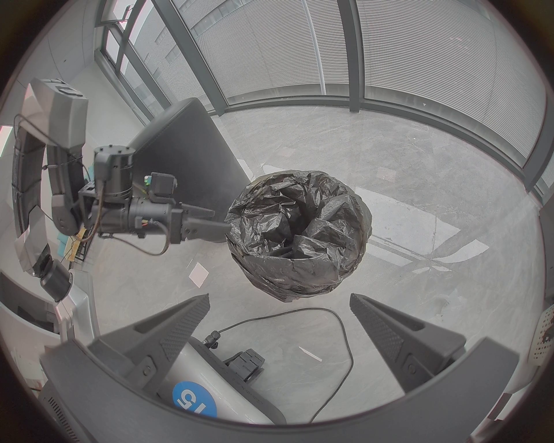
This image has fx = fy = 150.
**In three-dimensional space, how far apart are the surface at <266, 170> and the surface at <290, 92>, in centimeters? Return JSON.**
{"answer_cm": 92.8}

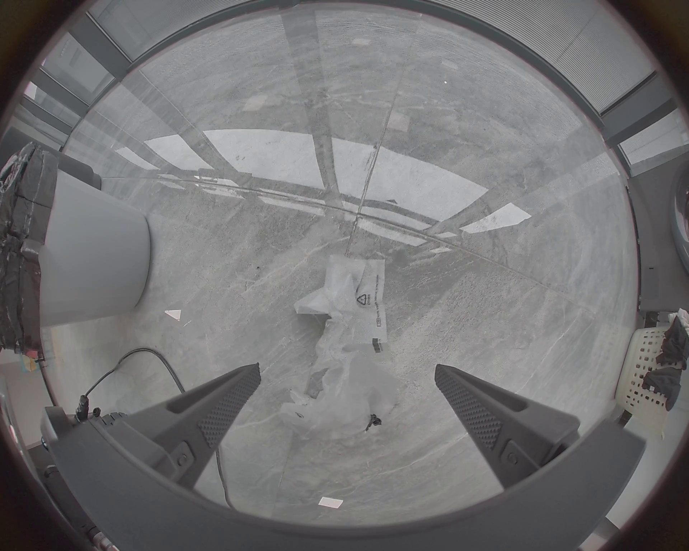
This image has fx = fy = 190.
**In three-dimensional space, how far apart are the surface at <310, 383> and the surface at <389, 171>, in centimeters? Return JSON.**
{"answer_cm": 26.2}

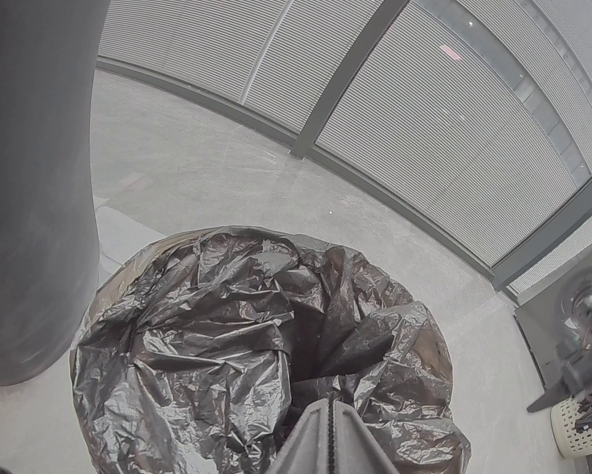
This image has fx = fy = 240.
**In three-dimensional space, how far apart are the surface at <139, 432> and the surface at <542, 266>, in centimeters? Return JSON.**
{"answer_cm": 201.6}

